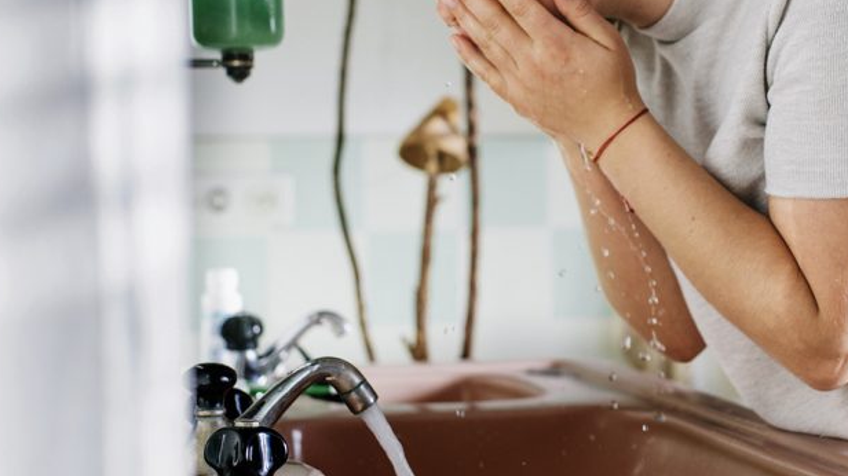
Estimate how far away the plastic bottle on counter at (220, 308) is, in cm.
146.7
